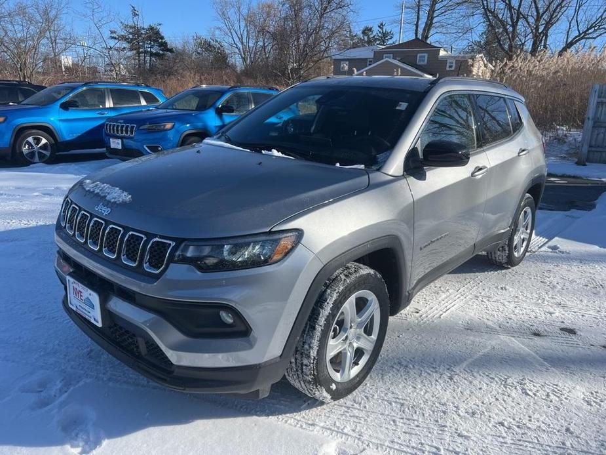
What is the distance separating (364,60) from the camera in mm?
48312

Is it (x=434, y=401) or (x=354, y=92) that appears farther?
(x=354, y=92)

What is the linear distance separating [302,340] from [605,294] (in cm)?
315

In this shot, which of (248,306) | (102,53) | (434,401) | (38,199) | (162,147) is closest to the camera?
(248,306)

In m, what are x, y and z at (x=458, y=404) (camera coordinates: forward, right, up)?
(2.66, 0.86, -0.98)

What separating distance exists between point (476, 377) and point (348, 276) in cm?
115

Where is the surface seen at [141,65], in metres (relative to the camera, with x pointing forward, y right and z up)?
(30.94, -10.36, 10.43)

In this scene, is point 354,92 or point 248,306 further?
point 354,92

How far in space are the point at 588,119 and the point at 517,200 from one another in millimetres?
8292

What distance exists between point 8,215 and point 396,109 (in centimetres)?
477

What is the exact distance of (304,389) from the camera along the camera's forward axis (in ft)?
8.05

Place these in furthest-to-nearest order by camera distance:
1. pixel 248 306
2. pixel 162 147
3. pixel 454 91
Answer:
pixel 162 147 → pixel 454 91 → pixel 248 306

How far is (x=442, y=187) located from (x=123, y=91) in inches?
352

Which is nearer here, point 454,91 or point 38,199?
point 454,91

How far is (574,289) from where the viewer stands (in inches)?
165

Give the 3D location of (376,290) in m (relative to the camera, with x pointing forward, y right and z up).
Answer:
(2.64, 0.40, -0.35)

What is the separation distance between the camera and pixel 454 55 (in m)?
41.9

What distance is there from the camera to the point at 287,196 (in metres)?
2.37

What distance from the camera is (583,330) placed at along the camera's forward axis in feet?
11.5

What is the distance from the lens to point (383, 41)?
64.6 meters

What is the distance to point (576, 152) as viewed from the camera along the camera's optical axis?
480 inches

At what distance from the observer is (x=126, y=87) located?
10.3 meters

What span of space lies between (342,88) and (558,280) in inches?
105
